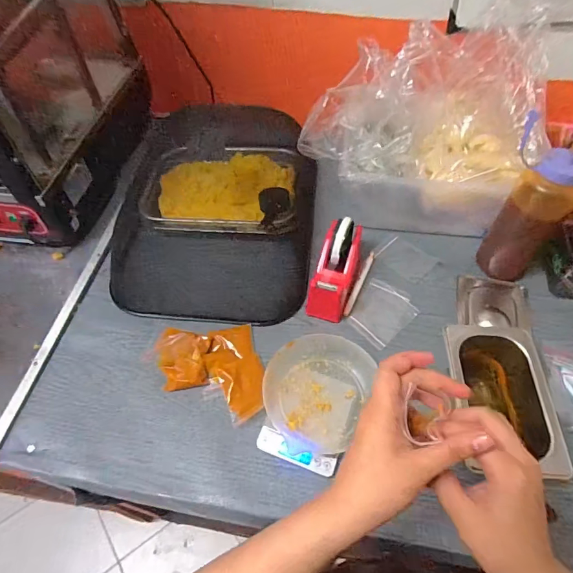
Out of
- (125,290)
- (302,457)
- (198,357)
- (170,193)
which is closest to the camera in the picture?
(302,457)

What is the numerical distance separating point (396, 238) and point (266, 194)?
250 millimetres

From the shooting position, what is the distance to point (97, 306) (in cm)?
65.7

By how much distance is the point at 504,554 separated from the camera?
0.881 ft

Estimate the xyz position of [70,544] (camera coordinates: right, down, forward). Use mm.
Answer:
(-674, 805, 1255)

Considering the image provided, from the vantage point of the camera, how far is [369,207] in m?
0.73

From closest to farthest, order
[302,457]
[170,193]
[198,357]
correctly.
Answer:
[302,457] < [198,357] < [170,193]

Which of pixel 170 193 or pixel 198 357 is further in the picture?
pixel 170 193

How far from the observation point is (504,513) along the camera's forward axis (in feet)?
0.88

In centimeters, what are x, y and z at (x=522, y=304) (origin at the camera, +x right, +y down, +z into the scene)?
(38.3, 3.0, 65.1)

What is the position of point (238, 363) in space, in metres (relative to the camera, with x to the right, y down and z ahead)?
(-0.072, 0.114, 0.597)

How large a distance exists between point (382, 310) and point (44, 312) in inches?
21.70

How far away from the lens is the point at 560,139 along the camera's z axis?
0.81 m

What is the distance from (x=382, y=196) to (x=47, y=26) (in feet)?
2.04

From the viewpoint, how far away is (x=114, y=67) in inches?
31.97

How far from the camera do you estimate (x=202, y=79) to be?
1.01 metres

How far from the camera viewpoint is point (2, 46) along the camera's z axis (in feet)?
1.87

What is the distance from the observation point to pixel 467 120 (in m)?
0.66

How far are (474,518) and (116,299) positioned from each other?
579 mm

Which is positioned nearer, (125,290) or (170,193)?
(125,290)

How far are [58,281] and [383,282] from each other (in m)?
0.56

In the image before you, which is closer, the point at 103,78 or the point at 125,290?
the point at 125,290

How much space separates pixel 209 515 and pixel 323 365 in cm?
23.7
